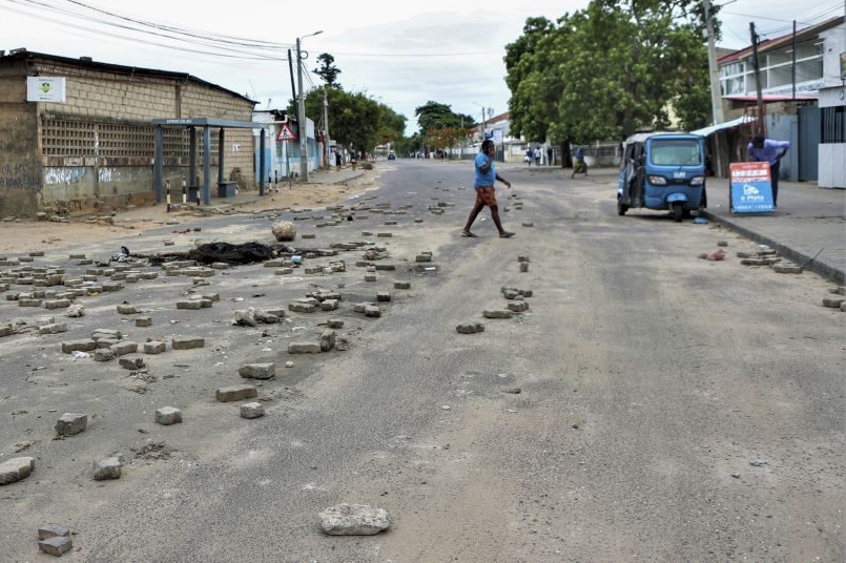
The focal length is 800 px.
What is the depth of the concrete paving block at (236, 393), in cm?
482.0
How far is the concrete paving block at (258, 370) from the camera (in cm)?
532.8
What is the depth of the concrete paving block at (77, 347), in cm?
616.0
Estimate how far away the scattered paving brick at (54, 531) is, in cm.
312.3
